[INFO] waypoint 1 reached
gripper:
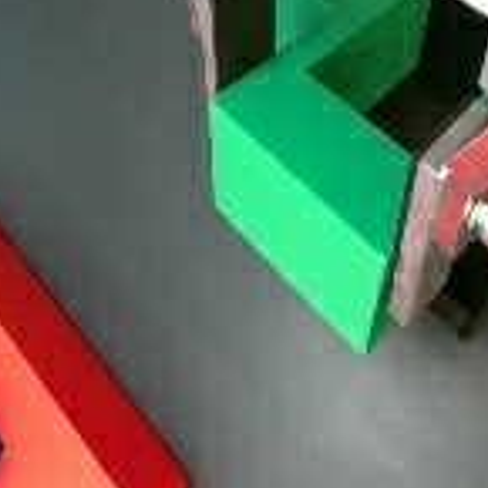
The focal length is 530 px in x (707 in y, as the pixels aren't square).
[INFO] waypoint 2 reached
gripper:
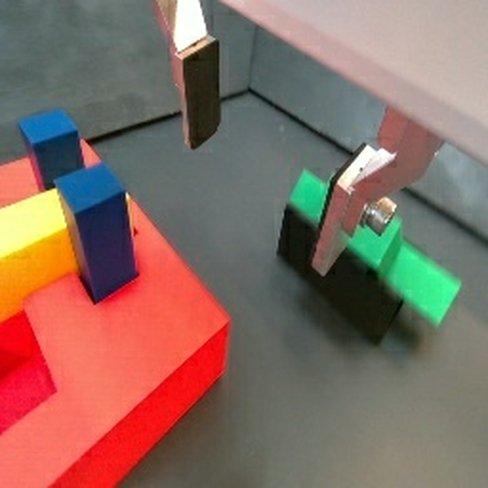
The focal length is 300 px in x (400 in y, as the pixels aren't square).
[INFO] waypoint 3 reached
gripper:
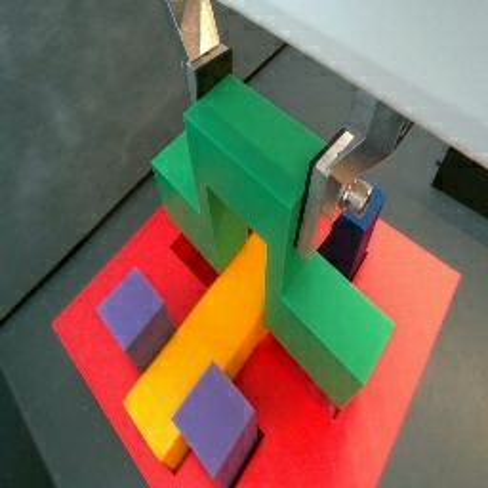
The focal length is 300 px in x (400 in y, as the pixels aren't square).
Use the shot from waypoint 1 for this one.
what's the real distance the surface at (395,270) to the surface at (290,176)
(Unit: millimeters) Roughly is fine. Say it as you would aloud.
thirty-four millimetres
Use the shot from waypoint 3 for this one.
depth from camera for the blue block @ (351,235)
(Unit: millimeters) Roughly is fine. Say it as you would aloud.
one hundred ninety-eight millimetres
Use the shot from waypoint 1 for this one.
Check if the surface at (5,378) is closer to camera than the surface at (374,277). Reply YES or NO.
NO
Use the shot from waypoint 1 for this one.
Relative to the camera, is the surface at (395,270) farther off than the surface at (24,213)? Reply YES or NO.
NO
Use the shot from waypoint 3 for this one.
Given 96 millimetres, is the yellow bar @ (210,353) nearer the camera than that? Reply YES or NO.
NO
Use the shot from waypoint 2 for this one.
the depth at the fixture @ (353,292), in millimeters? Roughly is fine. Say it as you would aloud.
two hundred sixty-six millimetres
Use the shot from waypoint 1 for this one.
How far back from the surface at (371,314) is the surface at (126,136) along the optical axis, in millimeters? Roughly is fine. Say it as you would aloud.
one hundred seventy millimetres
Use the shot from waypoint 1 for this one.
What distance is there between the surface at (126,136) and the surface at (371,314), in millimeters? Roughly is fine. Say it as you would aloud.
two hundred six millimetres
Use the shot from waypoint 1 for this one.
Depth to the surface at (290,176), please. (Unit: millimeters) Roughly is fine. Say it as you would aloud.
one hundred forty-five millimetres
